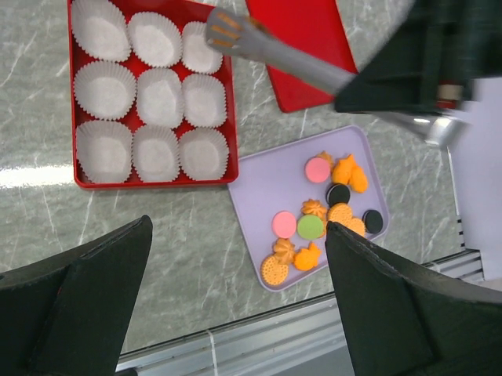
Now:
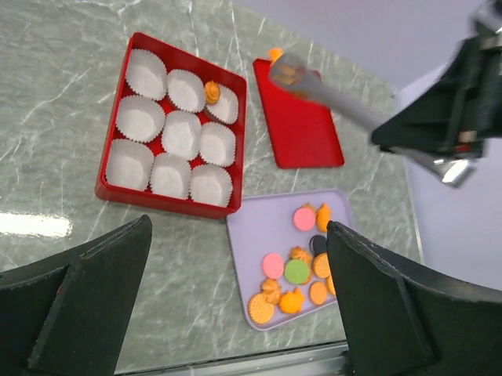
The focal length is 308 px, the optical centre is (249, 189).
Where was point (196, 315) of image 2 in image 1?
[208, 286]
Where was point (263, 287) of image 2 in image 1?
[275, 249]
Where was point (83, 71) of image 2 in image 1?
[29, 38]
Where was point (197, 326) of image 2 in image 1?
[210, 296]
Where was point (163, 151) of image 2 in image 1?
[142, 124]
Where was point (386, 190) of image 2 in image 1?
hidden
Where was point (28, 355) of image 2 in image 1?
on the gripper
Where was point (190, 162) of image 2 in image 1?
[175, 130]
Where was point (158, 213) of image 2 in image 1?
[152, 192]
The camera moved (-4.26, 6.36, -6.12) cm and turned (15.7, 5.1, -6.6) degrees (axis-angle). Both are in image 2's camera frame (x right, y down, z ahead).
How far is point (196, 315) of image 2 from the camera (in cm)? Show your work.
In image 1: (208, 286)
Lens distortion: small
Without the rotation = (208, 286) rotated by (-15.7, -5.1, 6.6) degrees = (154, 385)
Parallax in y = 385 − 315 = 70 px
Pixels from centre = 385 − 189 = 196 px
Depth = (focal length × move down − pixels from centre × move ahead) / parallax = (308 × 6.36 − 196 × (-6.12)) / 70 = (1958.88 − (-1199.52)) / 70 = 3158.4 / 70 = 45.1 cm
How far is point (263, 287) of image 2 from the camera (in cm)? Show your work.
In image 1: (275, 249)
Lens distortion: small
Without the rotation = (275, 249) rotated by (-15.7, -5.1, 6.6) degrees = (236, 345)
Parallax in y = 345 − 287 = 58 px
Pixels from centre = 345 − 189 = 156 px
Depth = (focal length × move down − pixels from centre × move ahead) / parallax = (308 × 6.36 − 156 × (-6.12)) / 58 = (1958.88 − (-954.72)) / 58 = 2913.6 / 58 = 50.2 cm
